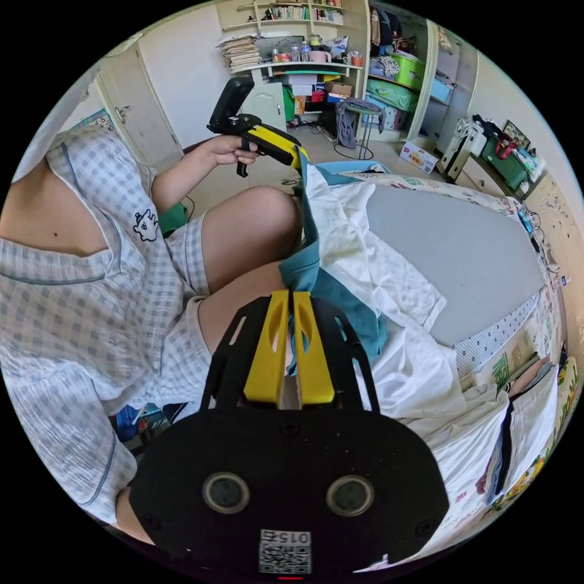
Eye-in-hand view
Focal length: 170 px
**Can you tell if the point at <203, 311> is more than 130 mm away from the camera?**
yes

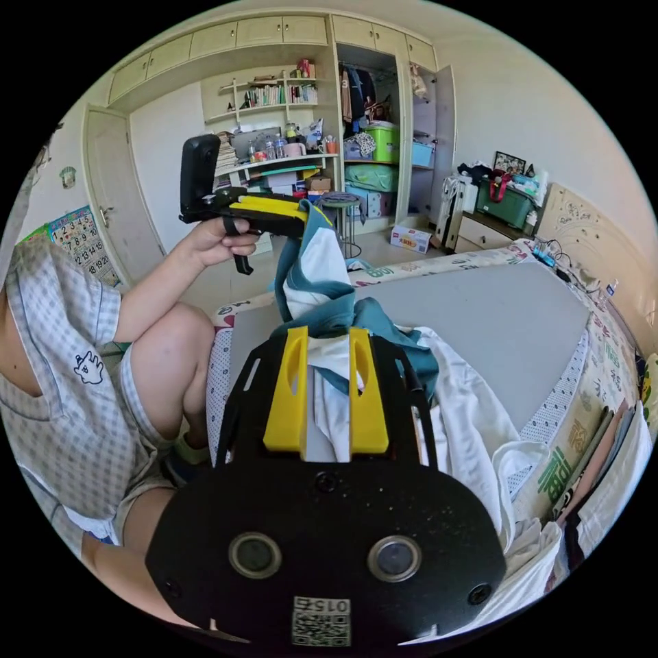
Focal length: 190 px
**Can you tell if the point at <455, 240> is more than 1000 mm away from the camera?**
yes

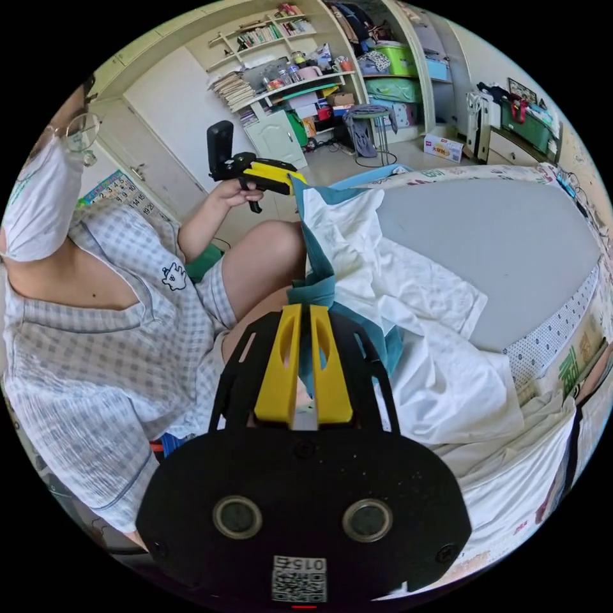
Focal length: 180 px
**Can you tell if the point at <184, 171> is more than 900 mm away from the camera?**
yes

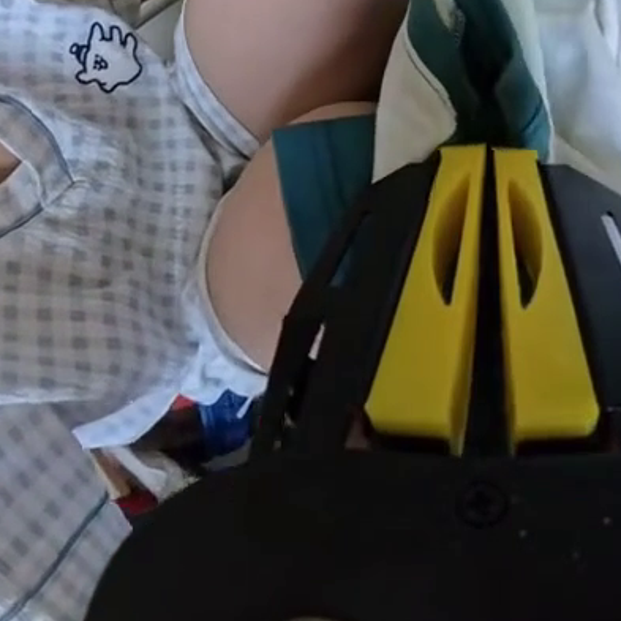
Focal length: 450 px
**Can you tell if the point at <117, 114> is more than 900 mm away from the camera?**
no

